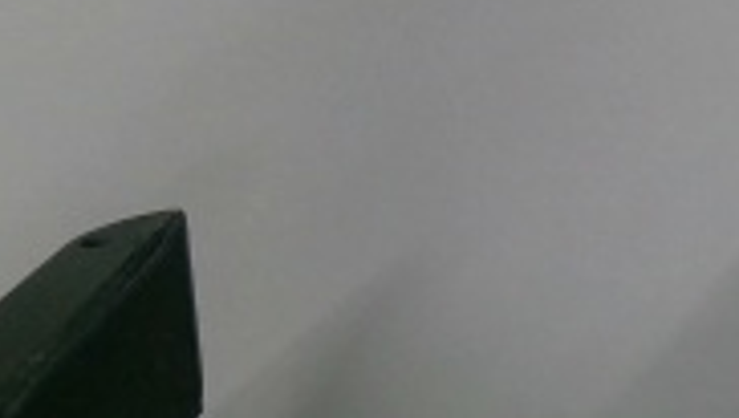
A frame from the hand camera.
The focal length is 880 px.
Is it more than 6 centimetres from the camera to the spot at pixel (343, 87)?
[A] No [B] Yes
[B]
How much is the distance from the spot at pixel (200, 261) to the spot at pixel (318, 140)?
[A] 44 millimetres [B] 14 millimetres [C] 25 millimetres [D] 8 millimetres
[C]
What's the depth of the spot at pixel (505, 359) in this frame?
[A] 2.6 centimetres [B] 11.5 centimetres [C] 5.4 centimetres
[B]
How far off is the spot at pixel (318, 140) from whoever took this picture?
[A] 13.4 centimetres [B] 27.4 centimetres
[A]
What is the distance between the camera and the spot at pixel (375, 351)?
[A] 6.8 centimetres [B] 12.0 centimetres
[B]
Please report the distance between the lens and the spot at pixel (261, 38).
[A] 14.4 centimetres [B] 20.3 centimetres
[A]
